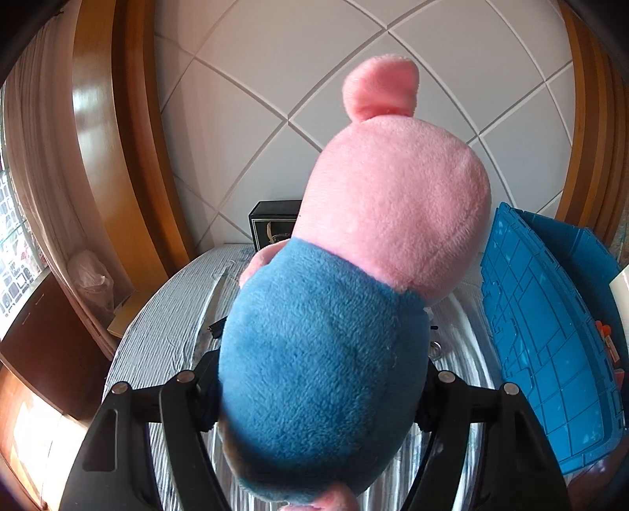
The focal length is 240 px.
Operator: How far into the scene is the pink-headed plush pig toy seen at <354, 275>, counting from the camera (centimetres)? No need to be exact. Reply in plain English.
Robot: Looking through the camera, the pink-headed plush pig toy seen at <354, 275> is about 7 centimetres away.
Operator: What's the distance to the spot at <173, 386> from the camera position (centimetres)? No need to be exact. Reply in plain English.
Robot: The camera sees the spot at <173, 386> at a depth of 6 centimetres.
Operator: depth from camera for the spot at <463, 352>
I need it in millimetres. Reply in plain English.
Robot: From the lens, the spot at <463, 352> is about 478 millimetres away.
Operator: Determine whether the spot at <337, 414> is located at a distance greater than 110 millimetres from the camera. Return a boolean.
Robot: false
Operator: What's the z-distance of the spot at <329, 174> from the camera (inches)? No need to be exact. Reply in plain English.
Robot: The distance between the lens and the spot at <329, 174> is 3 inches.
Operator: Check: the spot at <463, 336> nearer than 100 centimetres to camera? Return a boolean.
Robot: true
